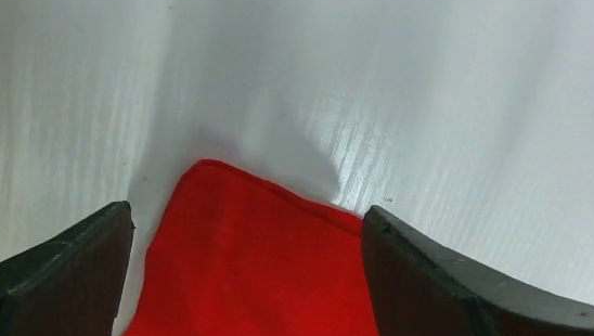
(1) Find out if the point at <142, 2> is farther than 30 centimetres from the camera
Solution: No.
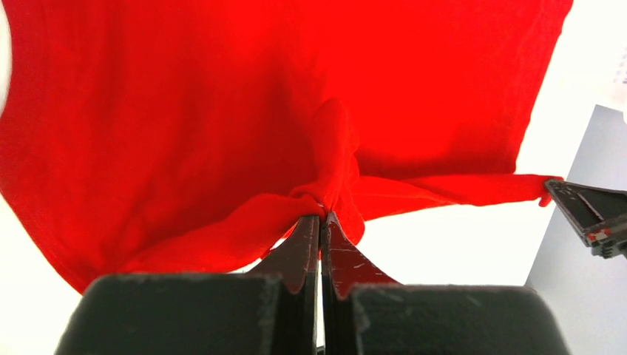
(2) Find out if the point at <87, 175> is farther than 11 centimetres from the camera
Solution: Yes.
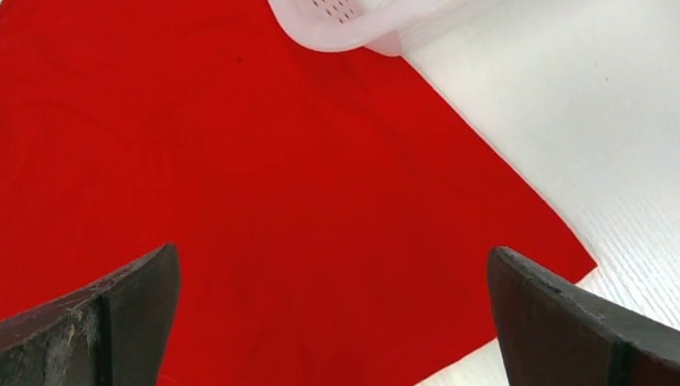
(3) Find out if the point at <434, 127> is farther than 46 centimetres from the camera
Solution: No.
